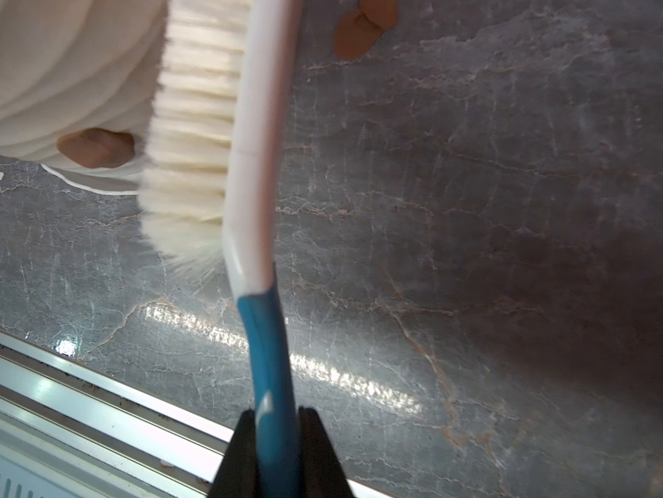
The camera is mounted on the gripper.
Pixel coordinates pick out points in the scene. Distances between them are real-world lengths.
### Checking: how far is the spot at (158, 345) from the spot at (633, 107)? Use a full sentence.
The actual distance between the spot at (158, 345) and the spot at (633, 107) is close to 0.314m.

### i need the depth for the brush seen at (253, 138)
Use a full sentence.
From the viewpoint of this photo, the brush seen at (253, 138) is 0.066m away.

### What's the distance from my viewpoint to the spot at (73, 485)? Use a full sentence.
Measured from the camera, the spot at (73, 485) is 0.209m away.

